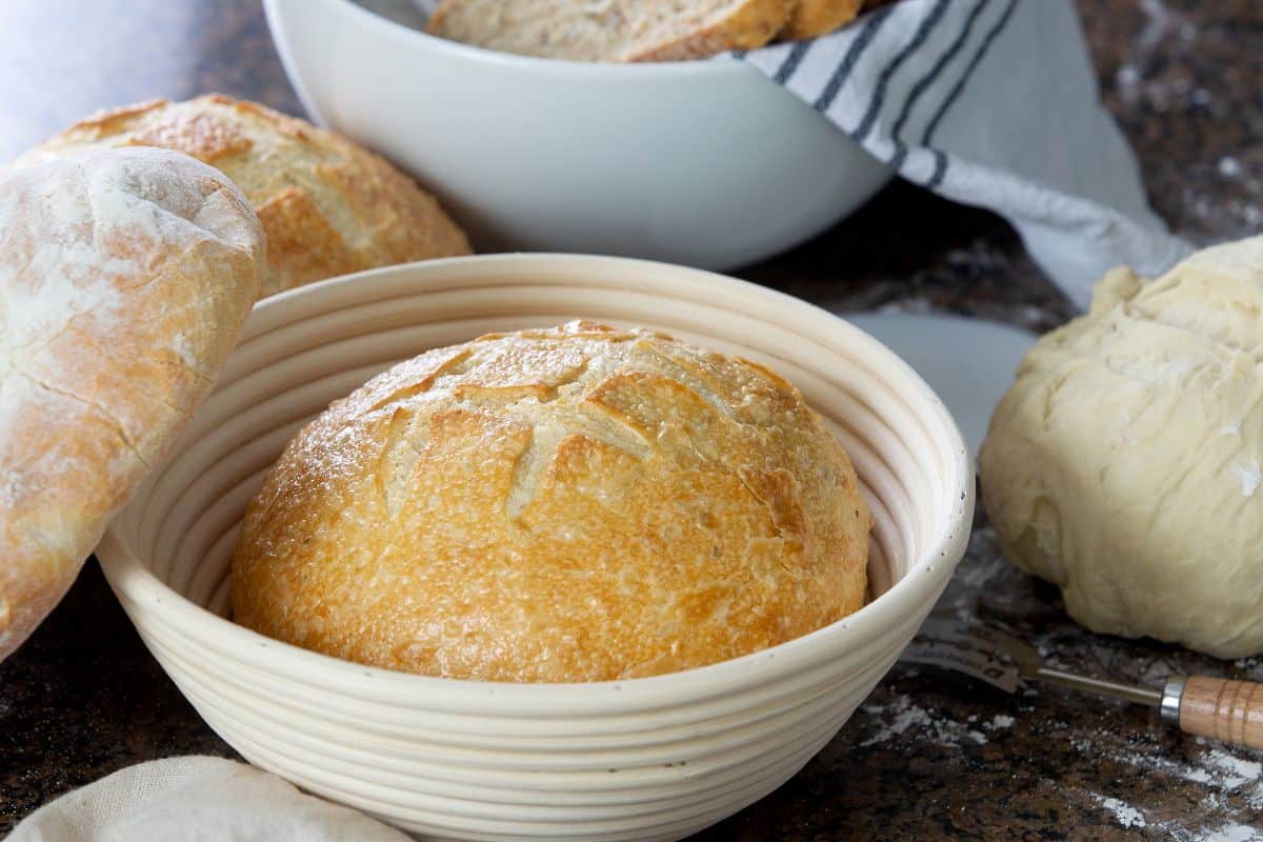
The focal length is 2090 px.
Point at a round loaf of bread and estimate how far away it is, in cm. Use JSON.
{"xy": [555, 514], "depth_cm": 56.2}
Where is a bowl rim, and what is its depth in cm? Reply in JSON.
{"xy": [577, 695], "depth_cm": 50.8}
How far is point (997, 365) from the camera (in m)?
0.832
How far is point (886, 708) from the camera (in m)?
0.644
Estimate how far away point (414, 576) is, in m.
0.560
